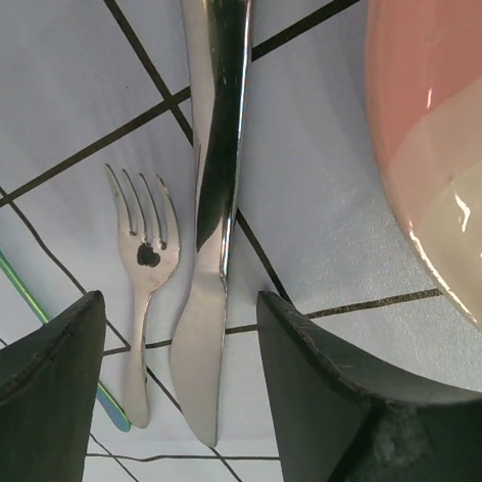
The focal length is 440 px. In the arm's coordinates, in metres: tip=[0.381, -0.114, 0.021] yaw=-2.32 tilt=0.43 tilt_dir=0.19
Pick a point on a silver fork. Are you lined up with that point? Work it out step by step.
Silver fork: pixel (149, 252)
Spot straight below the gripper: (191, 280)
Error right in the picture ≈ -0.015 m
Error up in the picture ≈ 0.009 m
Picture right, in the arm's axes = (cos(yaw), sin(yaw)) = (cos(-2.32), sin(-2.32)) = (-0.681, -0.732)
Picture up, in the arm's axes = (-sin(yaw), cos(yaw)) = (0.732, -0.681)
Move = error right × picture right + error up × picture up = -0.015 × (-0.681, -0.732) + 0.009 × (0.732, -0.681) = (0.017, 0.005) m
New position = tip + move = (0.381, -0.114) + (0.017, 0.005) = (0.398, -0.109) m
Length of the move = √(0.017² + 0.005²) = 0.018 m
Lined up (within 0.02 m)? 0.018 < 0.02, so yes
